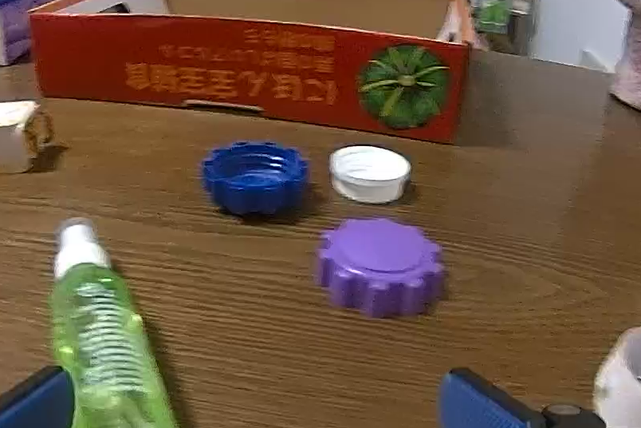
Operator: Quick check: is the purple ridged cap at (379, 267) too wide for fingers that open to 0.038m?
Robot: Yes
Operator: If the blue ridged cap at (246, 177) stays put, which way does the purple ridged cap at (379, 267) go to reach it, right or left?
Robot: Left
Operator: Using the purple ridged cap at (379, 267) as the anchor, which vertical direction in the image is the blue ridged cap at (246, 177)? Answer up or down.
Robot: Up
